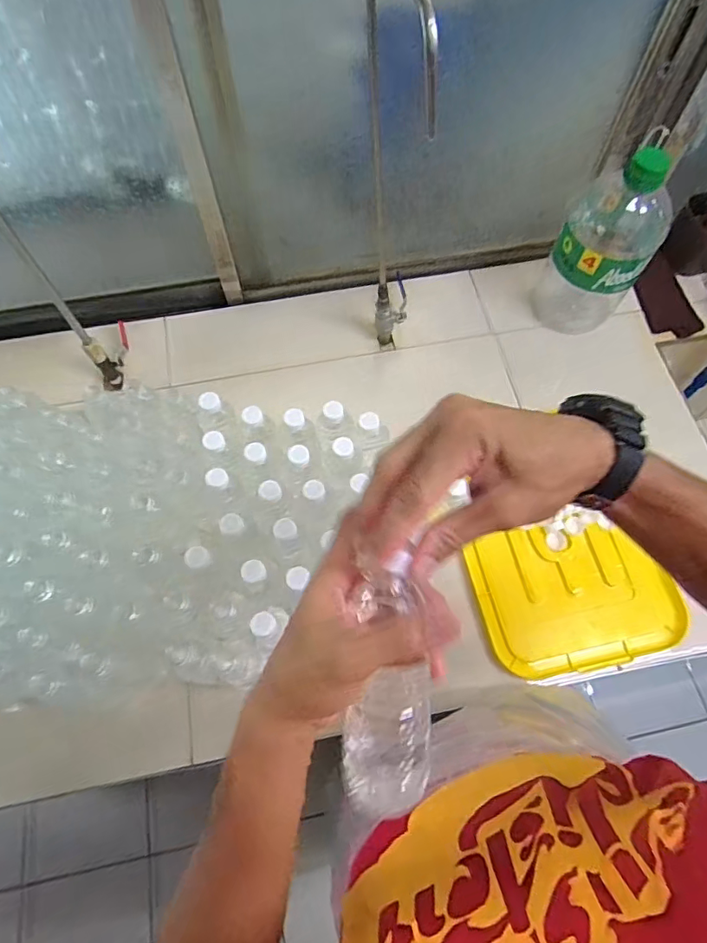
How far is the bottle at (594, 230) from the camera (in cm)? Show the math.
Edge pixels: (667, 130), (536, 319)
Physical size ≈ 38.8 cm
Apparent size = √((667 − 536)² + (319 − 130)²) = 230 px
Focal length ≈ 520 px
Depth = focal length × physical size ÷ apparent size = 520 × 38.8 ÷ 230 = 87.7 cm
